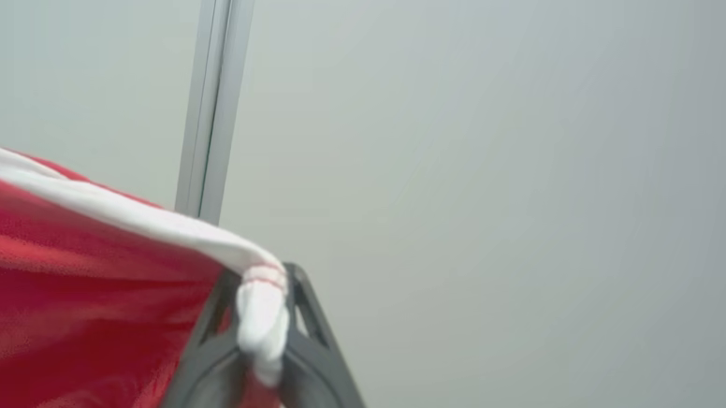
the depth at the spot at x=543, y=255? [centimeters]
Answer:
Approximately 64.0 cm.
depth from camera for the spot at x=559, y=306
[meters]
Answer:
0.645 m.
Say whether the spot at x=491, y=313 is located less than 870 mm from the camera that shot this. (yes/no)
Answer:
Yes
